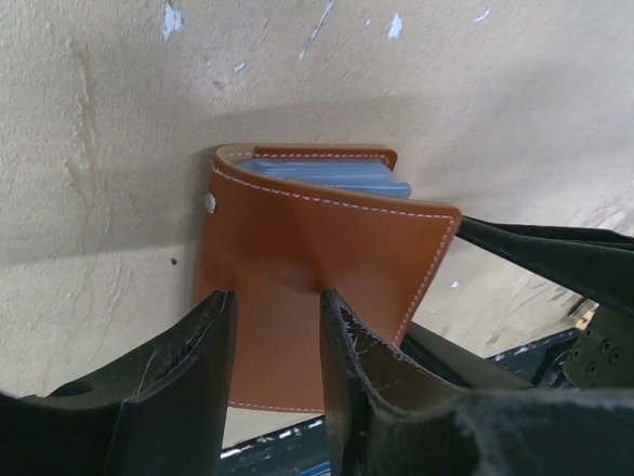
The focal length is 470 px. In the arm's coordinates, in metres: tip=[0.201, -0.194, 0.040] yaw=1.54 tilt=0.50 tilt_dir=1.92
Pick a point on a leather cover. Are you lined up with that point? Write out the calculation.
Leather cover: at (299, 238)
Spot straight below the gripper: (271, 291)
Offset right in the image ≈ 0.009 m
Offset up in the image ≈ 0.019 m
Image right, in the arm's axes = (cos(yaw), sin(yaw)) = (cos(1.54), sin(1.54)) = (0.031, 1.000)
Image up, in the arm's axes = (-sin(yaw), cos(yaw)) = (-1.000, 0.031)
Move = offset right · image right + offset up · image up = 0.009 · (0.031, 1.000) + 0.019 · (-1.000, 0.031) = (-0.019, 0.010) m
Target = tip + move = (0.201, -0.194) + (-0.019, 0.010) = (0.182, -0.184) m
Length of the move = √((-0.019)² + 0.010²) = 0.021 m
Lined up (within 0.02 m)? 0.021 ≥ 0.02, so no
